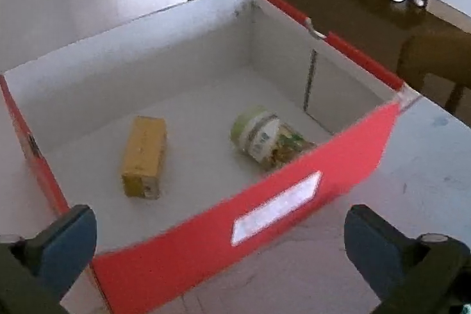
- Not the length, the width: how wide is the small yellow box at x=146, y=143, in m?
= 0.035
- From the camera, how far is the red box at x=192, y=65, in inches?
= 19.6
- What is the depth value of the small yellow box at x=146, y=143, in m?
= 0.410
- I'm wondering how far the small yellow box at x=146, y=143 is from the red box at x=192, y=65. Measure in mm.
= 118
